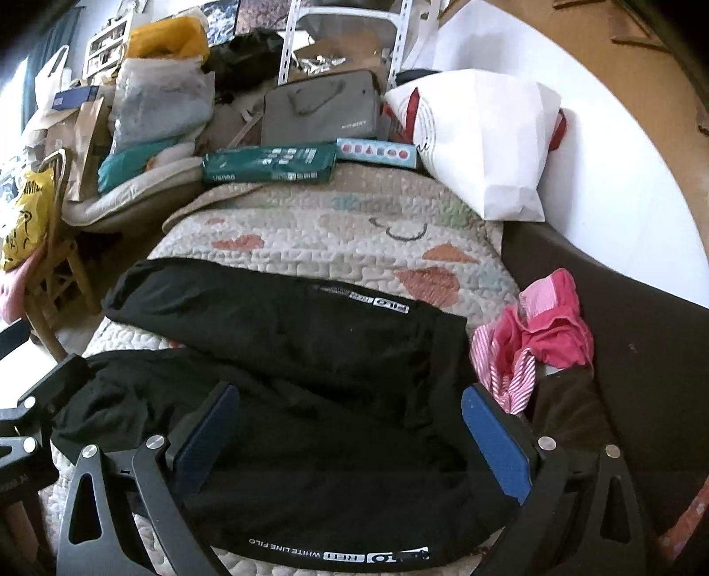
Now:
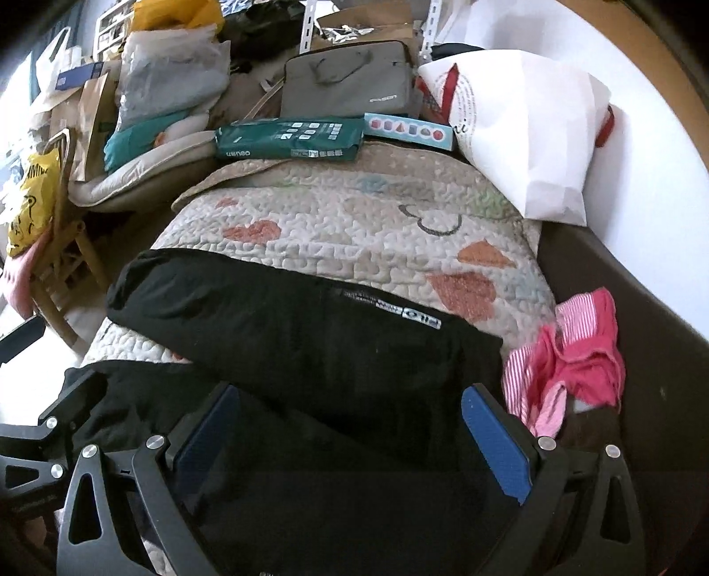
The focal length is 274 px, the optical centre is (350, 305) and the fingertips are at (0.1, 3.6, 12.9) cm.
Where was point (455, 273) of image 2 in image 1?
[420, 268]
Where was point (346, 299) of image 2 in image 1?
[323, 293]
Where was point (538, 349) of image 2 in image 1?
[502, 325]
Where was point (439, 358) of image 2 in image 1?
[408, 336]
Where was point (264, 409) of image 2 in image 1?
[253, 382]
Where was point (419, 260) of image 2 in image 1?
[387, 259]
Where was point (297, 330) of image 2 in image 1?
[281, 319]
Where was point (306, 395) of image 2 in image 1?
[290, 368]
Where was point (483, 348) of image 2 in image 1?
[449, 327]
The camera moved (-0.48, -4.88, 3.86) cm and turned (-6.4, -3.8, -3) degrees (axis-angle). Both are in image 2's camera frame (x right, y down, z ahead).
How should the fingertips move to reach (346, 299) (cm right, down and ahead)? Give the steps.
Match in image 1: (323, 293)
Lens distortion: small
With the camera's turn undone = (323, 293) rotated by (6.4, 3.8, 3) degrees = (343, 261)
Disparity in y = 261 - 299 = -38 px
Pixels from centre = 261 - 305 = -44 px
Depth = (focal length * move down - pixels from centre * move ahead) / disparity = (274 * (-4.88) - (-44) * 3.86) / (-38) = (-1337.12 - (-169.84)) / (-38) = -1167.28 / (-38) = 30.7 cm
Right of the camera = (x - centre x) * depth / focal length = (346 - 350) * 30.7 / 274 = -0.4 cm
Down from the camera = (y - centre y) * depth / focal length = (299 - 305) * 30.7 / 274 = -0.7 cm
From the fingertips = (right, down, depth) - fingertips = (-0.4, -0.7, 30.7) - (0.1, 3.6, 12.9) = (-0.5, -4.3, 17.8) cm
If I closed now, would that point be between the fingertips? no
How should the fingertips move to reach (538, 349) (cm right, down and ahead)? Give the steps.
Match in image 1: (502, 325)
Lens distortion: too large to triangulate
Depth by eye: about 25.9 cm
Right of the camera: about 21.8 cm
Down from the camera: about 5.1 cm
From the fingertips = (right, down, depth) - fingertips = (21.8, 5.1, 25.9) - (0.1, 3.6, 12.9) = (21.7, 1.5, 13.0) cm
If I closed now, would that point be between the fingertips? no
